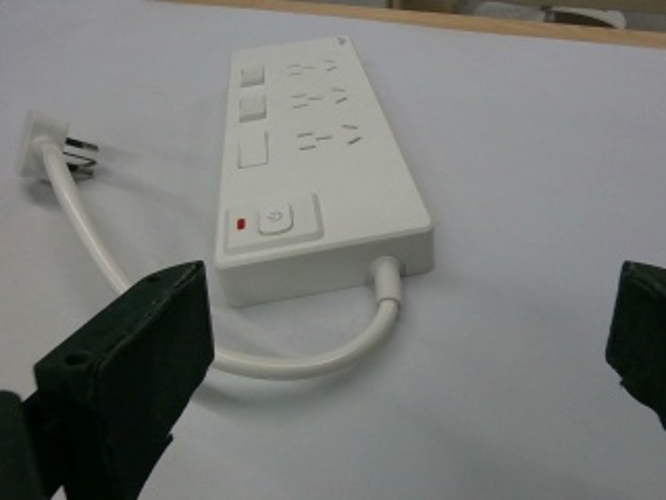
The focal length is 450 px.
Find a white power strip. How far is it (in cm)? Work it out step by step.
Pixel: (321, 203)
Endpoints: (221, 182), (397, 150)
Apparent size = √((397 − 221)² + (182 − 150)²) = 179 px
Physical size ≈ 8.2 cm
Distance from the camera = focal length × physical size ÷ apparent size = 450 × 8.2 ÷ 179 = 20.6 cm
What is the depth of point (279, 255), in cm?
17.1
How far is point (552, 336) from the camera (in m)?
0.163
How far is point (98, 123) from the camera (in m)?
0.306
